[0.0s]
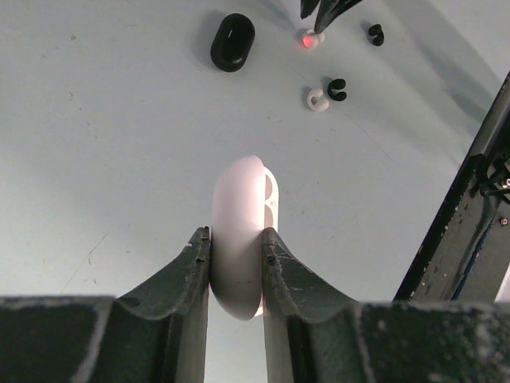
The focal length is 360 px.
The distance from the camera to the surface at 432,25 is 52cm.
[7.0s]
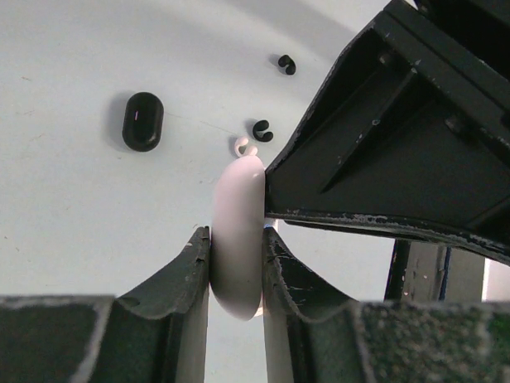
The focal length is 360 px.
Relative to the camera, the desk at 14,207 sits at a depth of 33cm.
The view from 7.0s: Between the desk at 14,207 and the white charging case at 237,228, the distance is 30cm.
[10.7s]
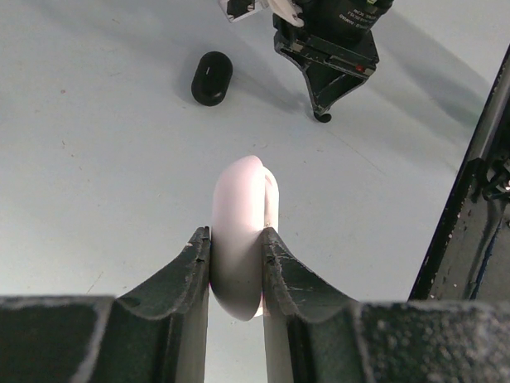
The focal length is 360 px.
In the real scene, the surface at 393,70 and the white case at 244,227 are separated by 46cm, point to point.
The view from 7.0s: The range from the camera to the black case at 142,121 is 37cm.
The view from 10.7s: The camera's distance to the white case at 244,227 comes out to 13cm.
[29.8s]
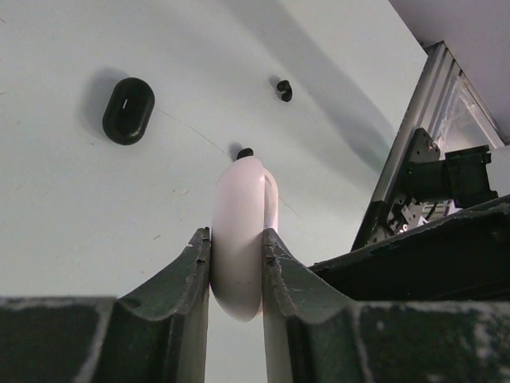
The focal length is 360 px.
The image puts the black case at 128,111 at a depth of 32cm.
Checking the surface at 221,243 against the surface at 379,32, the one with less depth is the surface at 221,243.
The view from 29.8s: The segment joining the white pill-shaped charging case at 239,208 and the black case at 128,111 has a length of 23cm.
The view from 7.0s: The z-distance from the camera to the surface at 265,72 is 46cm.
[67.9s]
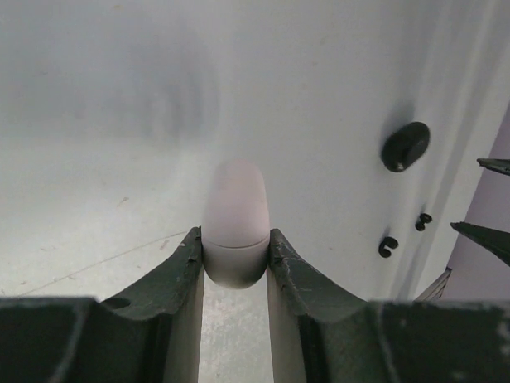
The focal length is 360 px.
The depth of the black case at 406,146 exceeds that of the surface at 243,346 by 5cm.
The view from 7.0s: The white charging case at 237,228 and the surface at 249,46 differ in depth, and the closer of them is the white charging case at 237,228.
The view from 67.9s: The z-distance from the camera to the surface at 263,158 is 22cm.
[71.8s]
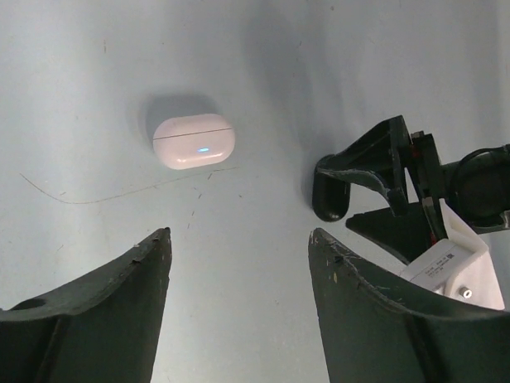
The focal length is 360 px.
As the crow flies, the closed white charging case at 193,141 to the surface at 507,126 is 51cm.
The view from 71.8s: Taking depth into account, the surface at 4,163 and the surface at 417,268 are 27cm apart.
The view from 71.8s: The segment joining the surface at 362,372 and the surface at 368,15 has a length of 40cm.
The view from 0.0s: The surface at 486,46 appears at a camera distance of 55cm.
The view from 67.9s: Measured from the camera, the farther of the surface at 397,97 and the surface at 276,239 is the surface at 397,97.
